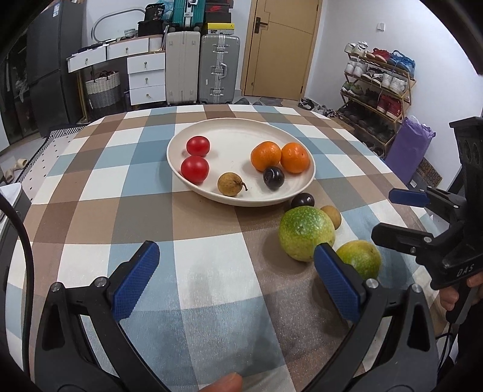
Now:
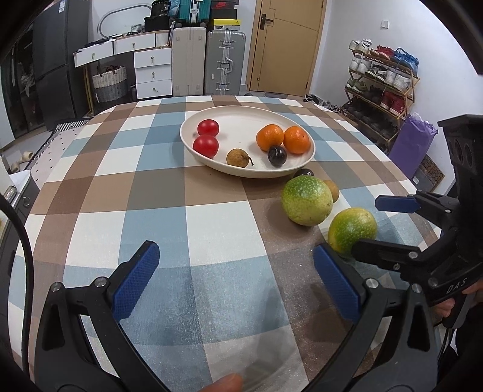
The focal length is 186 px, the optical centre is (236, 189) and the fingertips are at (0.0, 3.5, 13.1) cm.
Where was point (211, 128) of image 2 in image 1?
[201, 146]
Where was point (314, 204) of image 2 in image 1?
[315, 243]
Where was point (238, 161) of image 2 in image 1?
[230, 188]
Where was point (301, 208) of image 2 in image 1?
[300, 247]
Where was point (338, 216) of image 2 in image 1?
[341, 250]
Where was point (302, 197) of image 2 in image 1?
[301, 235]
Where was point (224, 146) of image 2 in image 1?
[215, 166]
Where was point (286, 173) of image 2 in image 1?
[284, 200]
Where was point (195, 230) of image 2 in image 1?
[184, 270]
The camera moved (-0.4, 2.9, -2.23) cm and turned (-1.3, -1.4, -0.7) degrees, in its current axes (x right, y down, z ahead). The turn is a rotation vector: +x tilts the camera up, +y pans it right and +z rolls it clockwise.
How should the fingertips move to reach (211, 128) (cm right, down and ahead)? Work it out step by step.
In image 1: (201, 146)
Lens distortion: too large to triangulate
Depth by eye ≈ 28.7 cm
Right of the camera ≈ -4.1 cm
Down from the camera ≈ -9.8 cm
Offset = (right, down, depth) - fingertips = (-4.1, -9.8, 28.7) - (0.0, 3.5, 13.1) = (-4.1, -13.3, 15.6) cm
Is that point where the fingertips would close? no
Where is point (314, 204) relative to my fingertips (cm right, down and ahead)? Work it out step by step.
In image 1: (315, 243)
Lens distortion: too large to triangulate
Depth by eye ≈ 16.6 cm
Right of the camera ≈ 7.4 cm
Down from the camera ≈ 1.4 cm
Offset = (right, down, depth) - fingertips = (7.4, 1.4, 16.6) - (0.0, 3.5, 13.1) = (7.4, -2.1, 3.5) cm
Is that point where the fingertips would close? no
